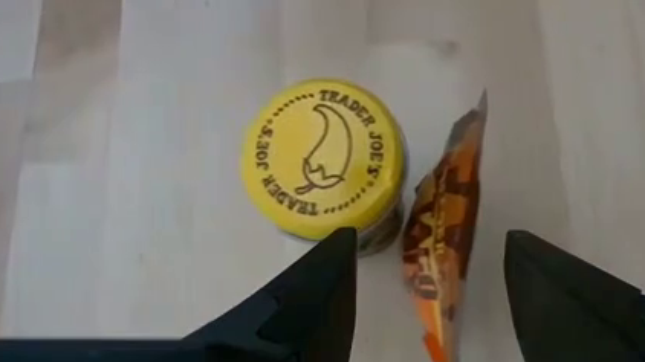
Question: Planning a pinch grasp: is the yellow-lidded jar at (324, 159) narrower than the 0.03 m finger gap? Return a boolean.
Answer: False

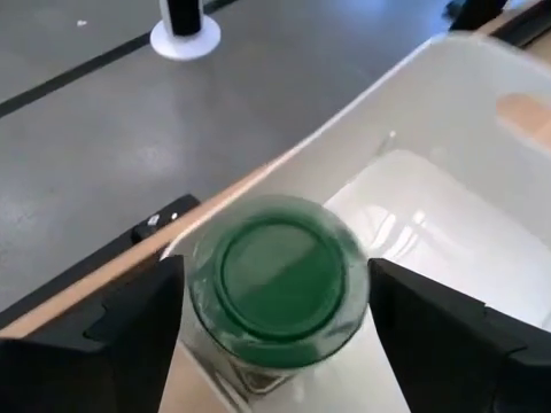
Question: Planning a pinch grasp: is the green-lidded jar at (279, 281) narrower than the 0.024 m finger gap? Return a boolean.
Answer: False

